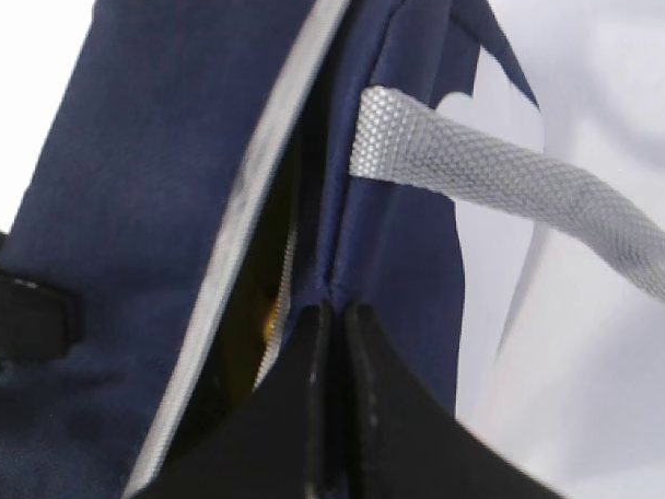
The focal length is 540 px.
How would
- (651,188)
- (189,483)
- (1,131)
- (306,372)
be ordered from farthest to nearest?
(1,131)
(651,188)
(306,372)
(189,483)

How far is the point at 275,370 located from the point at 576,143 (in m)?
0.272

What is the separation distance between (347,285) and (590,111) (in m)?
0.251

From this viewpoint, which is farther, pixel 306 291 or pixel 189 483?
pixel 306 291

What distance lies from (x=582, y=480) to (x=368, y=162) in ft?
0.882

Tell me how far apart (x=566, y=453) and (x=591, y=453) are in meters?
0.013

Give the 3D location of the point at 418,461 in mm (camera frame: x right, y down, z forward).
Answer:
(10, 25, 66)

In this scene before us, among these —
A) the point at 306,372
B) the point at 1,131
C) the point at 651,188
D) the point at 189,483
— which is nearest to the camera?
the point at 189,483

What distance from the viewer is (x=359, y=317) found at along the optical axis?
0.357ft

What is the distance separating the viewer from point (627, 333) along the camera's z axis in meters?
0.291

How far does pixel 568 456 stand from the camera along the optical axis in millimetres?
301

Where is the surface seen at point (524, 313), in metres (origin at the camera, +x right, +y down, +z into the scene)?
(0.110, 0.037, 0.309)

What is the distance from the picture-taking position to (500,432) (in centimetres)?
31.4

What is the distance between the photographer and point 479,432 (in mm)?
318

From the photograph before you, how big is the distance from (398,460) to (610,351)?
271 millimetres

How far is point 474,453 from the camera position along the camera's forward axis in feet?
0.222

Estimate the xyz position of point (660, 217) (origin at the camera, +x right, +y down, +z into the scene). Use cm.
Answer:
(17.6, -1.7, 28.8)

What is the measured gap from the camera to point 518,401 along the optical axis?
12.21 inches

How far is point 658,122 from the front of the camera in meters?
0.289

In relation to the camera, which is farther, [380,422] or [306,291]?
[306,291]

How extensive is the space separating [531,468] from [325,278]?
255mm

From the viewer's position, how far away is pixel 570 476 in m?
0.301
